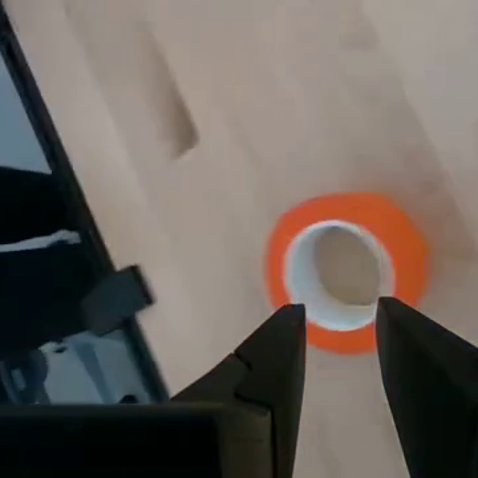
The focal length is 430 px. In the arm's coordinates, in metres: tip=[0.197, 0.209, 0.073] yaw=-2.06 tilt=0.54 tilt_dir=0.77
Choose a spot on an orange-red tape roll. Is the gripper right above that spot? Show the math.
Orange-red tape roll: pixel (363, 213)
Where the gripper would land: (394, 270)
Offset right in the image ≈ -0.013 m
Offset up in the image ≈ 0.019 m
Image right, in the arm's axes = (cos(yaw), sin(yaw)) = (cos(-2.06), sin(-2.06)) = (-0.470, -0.883)
Image up, in the arm's axes = (-sin(yaw), cos(yaw)) = (0.883, -0.470)
Move = offset right × image right + offset up × image up = -0.013 × (-0.470, -0.883) + 0.019 × (0.883, -0.470) = (0.023, 0.003) m
Target = tip + move = (0.197, 0.209) + (0.023, 0.003) = (0.220, 0.212) m
Length of the move = √(0.023² + 0.003²) = 0.023 m
Lined up (within 0.02 m)? 0.023 ≥ 0.02, so no
